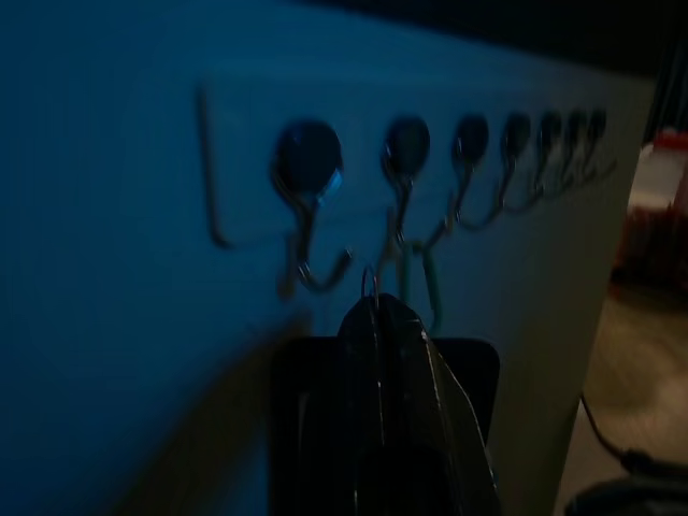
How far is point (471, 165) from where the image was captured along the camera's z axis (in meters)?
0.179

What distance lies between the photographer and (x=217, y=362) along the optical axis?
0.114 metres

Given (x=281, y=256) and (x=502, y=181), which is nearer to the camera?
(x=281, y=256)

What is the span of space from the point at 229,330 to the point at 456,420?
0.065 m

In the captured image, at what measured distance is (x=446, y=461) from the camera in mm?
64

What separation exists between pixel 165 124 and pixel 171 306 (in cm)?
4.1

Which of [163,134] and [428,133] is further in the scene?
[428,133]

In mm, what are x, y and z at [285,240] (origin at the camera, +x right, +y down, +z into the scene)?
(-15, -6, 118)

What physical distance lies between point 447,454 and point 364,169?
0.090 meters

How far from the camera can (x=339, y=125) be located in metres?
0.121

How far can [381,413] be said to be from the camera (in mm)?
72

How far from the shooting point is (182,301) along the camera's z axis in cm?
10.2

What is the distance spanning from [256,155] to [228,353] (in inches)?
2.07

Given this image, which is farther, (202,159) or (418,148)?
(418,148)

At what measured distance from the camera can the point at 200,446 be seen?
115 millimetres

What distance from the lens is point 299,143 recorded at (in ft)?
0.370

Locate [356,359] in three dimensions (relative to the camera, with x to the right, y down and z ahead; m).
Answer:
(0.003, 0.019, 0.082)

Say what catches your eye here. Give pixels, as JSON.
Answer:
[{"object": "key ring", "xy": [369, 282]}]
